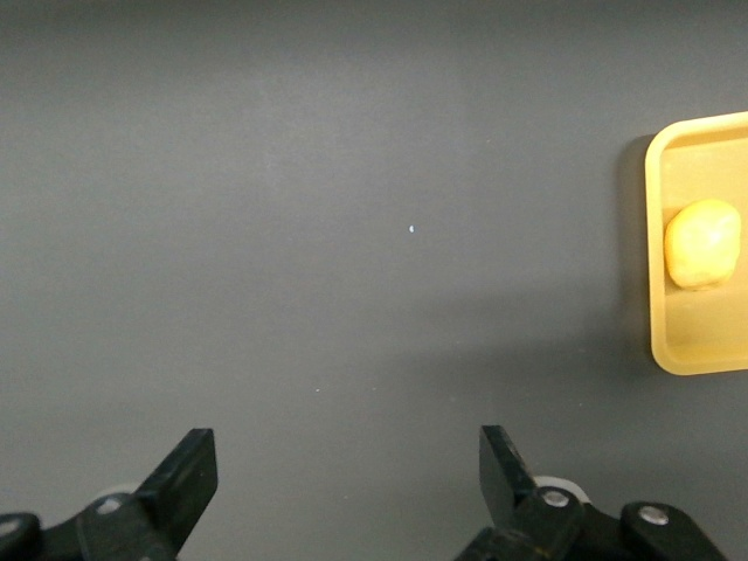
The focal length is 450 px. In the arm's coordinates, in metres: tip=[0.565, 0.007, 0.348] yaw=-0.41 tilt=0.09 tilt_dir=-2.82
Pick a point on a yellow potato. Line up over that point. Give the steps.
Yellow potato: pixel (703, 236)
Going straight down, the gripper lands at: (389, 294)
Gap right in the image ≈ 0.307 m
Gap up in the image ≈ 0.061 m
Image right, in the arm's axes = (cos(yaw), sin(yaw)) = (cos(-0.41), sin(-0.41)) = (0.917, -0.399)
Image up, in the arm's axes = (-sin(yaw), cos(yaw)) = (0.399, 0.917)
Move = gap right × image right + gap up × image up = 0.307 × (0.917, -0.399) + 0.061 × (0.399, 0.917) = (0.306, -0.067) m
Target = tip + move = (0.565, 0.007) + (0.306, -0.067) = (0.871, -0.060) m
Length of the move = √(0.306² + (-0.067)²) = 0.313 m
Lined up before moving (within 0.02 m)? 0.313 ≥ 0.02, so no
